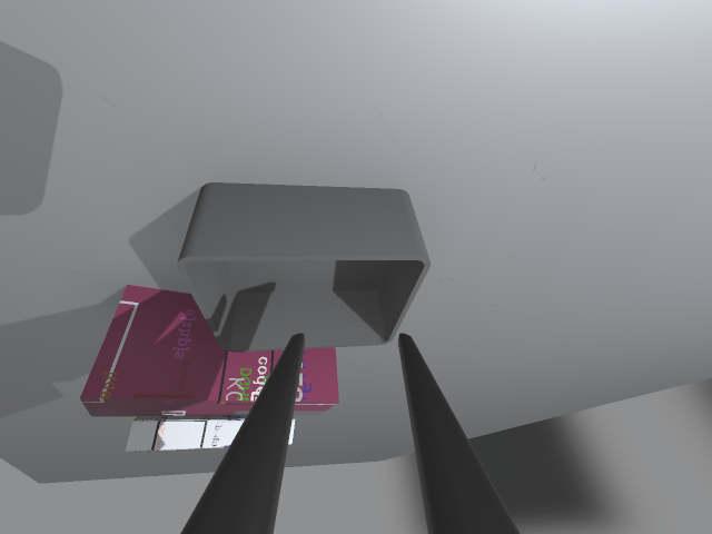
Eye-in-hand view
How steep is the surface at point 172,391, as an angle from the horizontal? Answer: 90 deg
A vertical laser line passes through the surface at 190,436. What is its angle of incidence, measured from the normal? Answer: 66 deg
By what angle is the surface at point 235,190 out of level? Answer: 90 deg
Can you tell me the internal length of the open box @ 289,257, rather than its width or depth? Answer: 83 millimetres
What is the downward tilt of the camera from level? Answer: 37 deg
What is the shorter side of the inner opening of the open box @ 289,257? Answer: 73 millimetres
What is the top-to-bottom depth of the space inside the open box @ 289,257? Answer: 35 millimetres
